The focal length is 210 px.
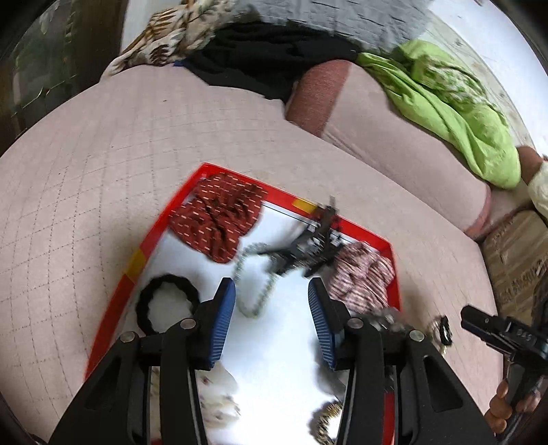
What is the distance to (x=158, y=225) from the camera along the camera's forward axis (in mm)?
159

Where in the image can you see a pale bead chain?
(264, 291)

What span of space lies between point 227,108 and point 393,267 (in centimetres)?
39.8

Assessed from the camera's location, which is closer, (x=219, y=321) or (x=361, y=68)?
(x=219, y=321)

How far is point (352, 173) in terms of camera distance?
390 millimetres

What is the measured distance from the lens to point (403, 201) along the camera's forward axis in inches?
16.14

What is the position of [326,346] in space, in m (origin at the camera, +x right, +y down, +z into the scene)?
(0.023, 0.050, 0.077)

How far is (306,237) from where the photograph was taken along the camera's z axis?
0.197 meters

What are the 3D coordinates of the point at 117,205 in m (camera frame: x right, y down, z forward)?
(-0.166, -0.024, 0.179)

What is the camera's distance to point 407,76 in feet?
1.101

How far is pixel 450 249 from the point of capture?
0.386 m

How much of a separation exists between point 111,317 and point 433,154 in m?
0.679

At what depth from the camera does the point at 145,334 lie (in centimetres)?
12.3

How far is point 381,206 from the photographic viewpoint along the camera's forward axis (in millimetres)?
356

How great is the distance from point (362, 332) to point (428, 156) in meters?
0.566

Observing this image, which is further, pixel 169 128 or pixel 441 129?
pixel 441 129

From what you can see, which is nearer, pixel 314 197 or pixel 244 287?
pixel 244 287

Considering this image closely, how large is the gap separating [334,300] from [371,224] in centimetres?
25.5
